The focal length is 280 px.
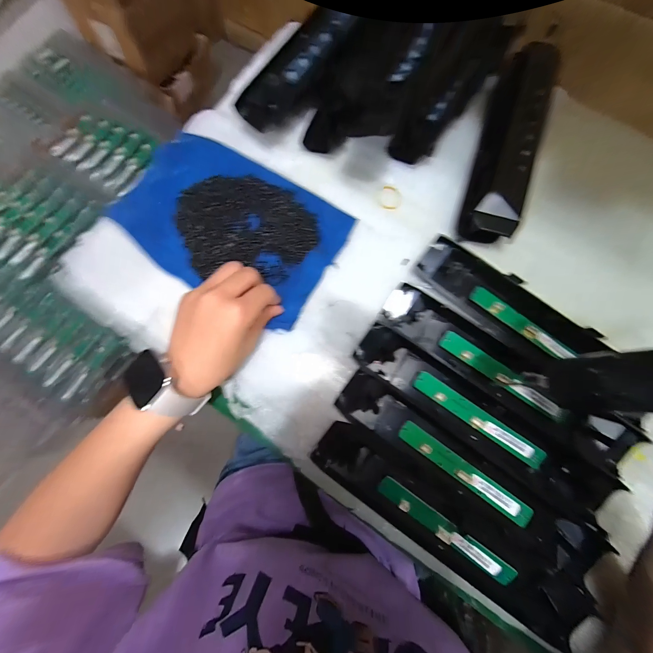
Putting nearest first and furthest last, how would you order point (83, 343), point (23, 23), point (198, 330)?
point (198, 330) → point (83, 343) → point (23, 23)

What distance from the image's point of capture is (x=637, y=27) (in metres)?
0.622

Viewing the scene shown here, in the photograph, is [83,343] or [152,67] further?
[152,67]

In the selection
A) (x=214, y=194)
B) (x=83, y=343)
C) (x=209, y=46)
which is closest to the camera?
(x=214, y=194)

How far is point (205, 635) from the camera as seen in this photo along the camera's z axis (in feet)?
0.570

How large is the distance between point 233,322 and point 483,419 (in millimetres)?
253

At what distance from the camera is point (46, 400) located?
1.559 ft

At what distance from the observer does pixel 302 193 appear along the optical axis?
12.90 inches

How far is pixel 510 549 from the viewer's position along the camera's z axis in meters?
0.254

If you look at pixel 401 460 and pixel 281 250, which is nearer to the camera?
pixel 401 460

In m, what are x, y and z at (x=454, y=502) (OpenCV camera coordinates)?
(0.122, 0.167, 0.263)

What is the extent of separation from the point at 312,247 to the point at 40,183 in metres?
0.677

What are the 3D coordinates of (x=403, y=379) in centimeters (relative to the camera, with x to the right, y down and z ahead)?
(8.0, 5.5, 28.9)

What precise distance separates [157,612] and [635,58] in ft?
4.127

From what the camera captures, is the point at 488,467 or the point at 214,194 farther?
the point at 214,194

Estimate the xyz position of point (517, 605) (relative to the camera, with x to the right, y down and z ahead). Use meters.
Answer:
(0.170, 0.247, 0.246)

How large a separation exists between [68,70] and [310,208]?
1.391 metres

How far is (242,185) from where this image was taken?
1.051ft

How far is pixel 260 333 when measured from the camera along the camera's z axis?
0.286m

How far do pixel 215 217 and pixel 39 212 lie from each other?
50.5cm

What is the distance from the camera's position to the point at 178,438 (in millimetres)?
1005

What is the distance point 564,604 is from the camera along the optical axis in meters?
0.245

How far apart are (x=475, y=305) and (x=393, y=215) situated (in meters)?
0.140
